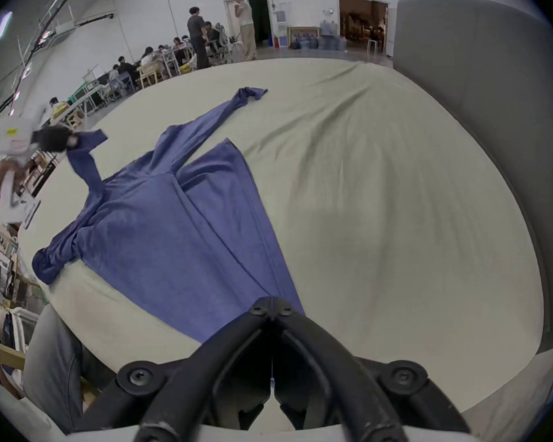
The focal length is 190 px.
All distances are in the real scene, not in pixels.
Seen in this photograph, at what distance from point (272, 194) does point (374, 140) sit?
244 mm

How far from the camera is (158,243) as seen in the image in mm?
236

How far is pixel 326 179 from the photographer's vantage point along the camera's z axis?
0.277 meters

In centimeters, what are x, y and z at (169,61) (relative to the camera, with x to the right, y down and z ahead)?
(-277.0, -418.0, 325.3)

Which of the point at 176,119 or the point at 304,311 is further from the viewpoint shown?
the point at 176,119

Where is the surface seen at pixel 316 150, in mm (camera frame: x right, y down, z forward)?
(71, -124, 317)

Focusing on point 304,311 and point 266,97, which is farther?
point 266,97

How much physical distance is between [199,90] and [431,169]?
0.851 metres

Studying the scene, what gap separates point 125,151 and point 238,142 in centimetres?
38.6

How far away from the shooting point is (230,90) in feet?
1.863

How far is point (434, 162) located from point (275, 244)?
35.3 cm

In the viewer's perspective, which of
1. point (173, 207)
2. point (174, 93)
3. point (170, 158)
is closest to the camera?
point (173, 207)

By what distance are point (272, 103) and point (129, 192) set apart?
412mm

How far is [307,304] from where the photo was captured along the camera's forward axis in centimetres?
18.5

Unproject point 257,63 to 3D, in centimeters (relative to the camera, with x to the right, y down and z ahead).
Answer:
(-10.2, -92.7, 86.1)

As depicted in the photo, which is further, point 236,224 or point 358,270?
point 236,224

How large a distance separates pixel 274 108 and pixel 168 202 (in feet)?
1.130

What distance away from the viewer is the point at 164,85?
93.7cm

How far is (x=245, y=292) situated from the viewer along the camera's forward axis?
197 mm

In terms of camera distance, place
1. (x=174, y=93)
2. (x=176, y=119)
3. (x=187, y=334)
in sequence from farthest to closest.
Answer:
(x=174, y=93) > (x=176, y=119) > (x=187, y=334)

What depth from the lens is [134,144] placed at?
43.8 cm

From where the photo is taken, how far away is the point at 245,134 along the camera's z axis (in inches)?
14.54

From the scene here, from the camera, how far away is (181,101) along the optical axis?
58.9 cm
